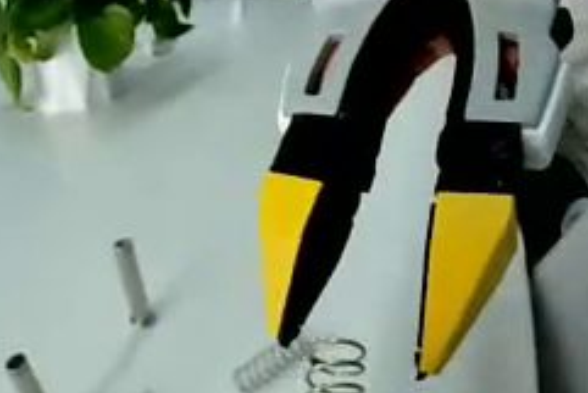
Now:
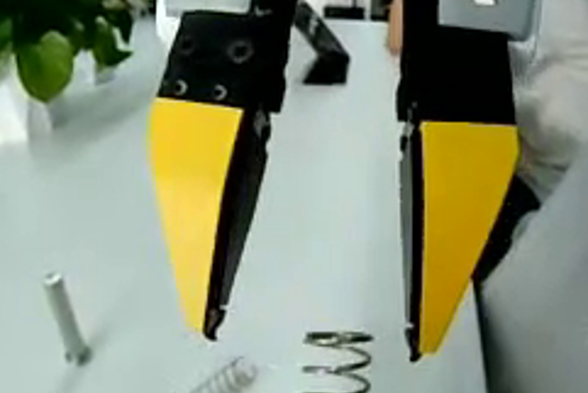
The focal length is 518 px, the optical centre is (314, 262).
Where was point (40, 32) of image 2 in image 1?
[102, 5]
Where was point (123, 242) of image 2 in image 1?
[186, 211]
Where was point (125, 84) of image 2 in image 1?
[183, 55]
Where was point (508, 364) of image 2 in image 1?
[558, 345]
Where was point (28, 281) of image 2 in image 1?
[94, 245]
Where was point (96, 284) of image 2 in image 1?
[163, 249]
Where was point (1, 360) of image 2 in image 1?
[64, 321]
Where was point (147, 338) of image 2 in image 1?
[211, 304]
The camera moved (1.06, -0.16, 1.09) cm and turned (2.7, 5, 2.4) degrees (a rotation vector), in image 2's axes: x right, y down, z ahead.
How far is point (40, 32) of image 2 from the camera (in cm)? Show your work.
Same point in image 1: (102, 5)
Lens distortion: too large to triangulate
Depth by eye ≈ 52.0 cm
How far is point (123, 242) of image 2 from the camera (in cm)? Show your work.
Same point in image 1: (186, 211)
Lens distortion: too large to triangulate
Depth by eye ≈ 39.6 cm
